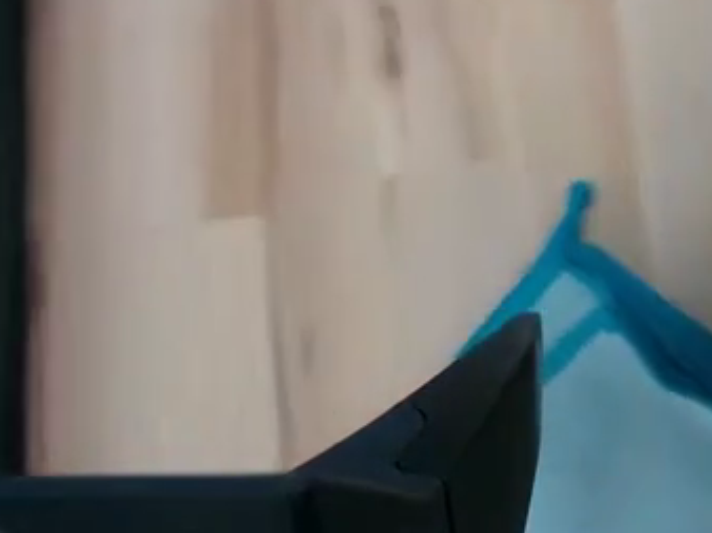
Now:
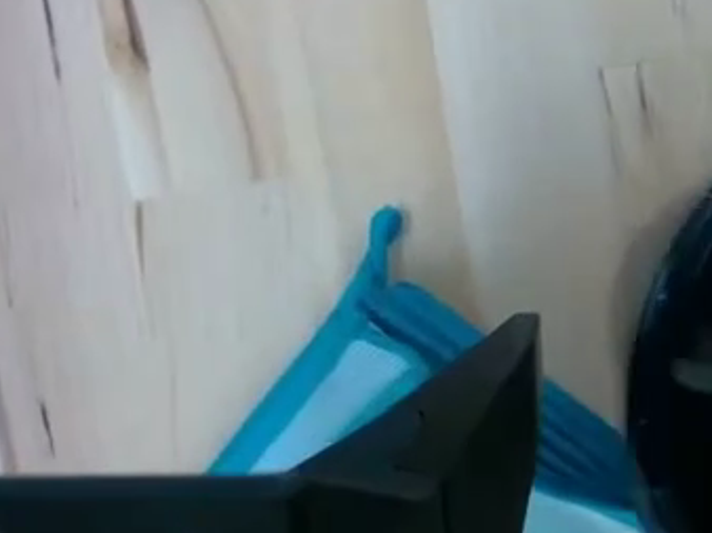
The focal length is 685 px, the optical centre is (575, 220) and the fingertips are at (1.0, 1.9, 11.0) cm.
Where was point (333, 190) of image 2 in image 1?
[535, 169]
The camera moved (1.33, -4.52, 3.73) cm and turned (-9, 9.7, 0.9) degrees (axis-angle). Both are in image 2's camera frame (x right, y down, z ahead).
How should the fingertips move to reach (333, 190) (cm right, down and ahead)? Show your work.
Same point in image 1: (535, 169)
Lens distortion: small
With the camera's turn undone = (535, 169) rotated by (9, -9.7, -0.9) degrees = (412, 57)
Parallax in y = 57 - 190 = -133 px
Pixels from centre = 57 - 220 = -163 px
Depth = (focal length * move down - pixels from centre * move ahead) / parallax = (685 * (-4.52) - (-163) * 3.73) / (-133) = (-3096.2 - (-607.99)) / (-133) = -2488.21 / (-133) = 18.7 cm
Right of the camera = (x - centre x) * depth / focal length = (333 - 575) * 18.7 / 685 = -6.6 cm
Down from the camera = (y - centre y) * depth / focal length = (190 - 220) * 18.7 / 685 = -0.8 cm
From the fingertips = (right, down, depth) - fingertips = (-6.6, -0.8, 18.7) - (1.0, 1.9, 11.0) = (-7.6, -2.7, 7.7) cm
Between the fingers? no
